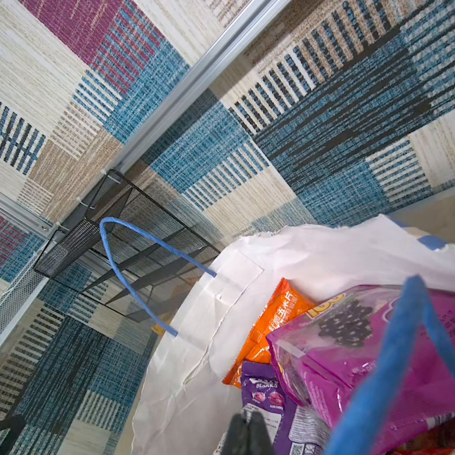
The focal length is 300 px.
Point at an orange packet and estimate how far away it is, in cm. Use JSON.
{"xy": [287, 303], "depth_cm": 34.7}
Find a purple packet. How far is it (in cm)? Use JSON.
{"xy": [325, 347], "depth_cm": 23.9}
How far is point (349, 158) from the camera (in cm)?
52.8
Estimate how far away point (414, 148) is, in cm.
49.1
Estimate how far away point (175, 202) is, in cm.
69.5
